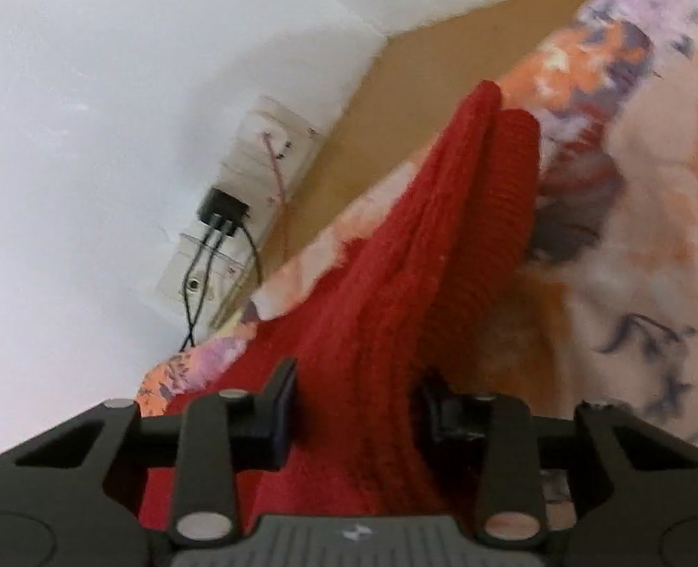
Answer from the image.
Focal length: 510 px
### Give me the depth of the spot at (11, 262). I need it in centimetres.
52.6 cm

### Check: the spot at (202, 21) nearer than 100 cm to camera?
yes

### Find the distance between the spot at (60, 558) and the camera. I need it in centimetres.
4.7 cm

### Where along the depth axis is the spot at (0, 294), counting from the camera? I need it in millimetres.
529 mm

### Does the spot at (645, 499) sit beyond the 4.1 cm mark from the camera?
yes

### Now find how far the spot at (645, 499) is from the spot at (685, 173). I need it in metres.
0.159 m

